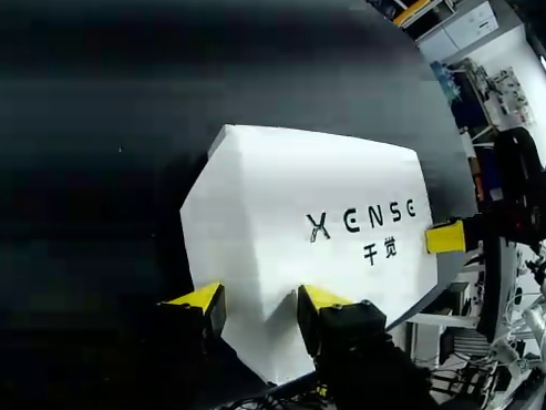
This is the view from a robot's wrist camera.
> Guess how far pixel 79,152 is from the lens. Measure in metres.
0.105 metres or so.
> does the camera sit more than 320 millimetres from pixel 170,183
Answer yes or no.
no
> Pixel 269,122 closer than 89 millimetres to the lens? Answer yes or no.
no
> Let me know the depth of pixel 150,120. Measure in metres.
0.131 metres.
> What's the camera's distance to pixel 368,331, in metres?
Maybe 0.071 metres.
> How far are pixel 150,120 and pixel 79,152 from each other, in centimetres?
About 5.3 centimetres apart.
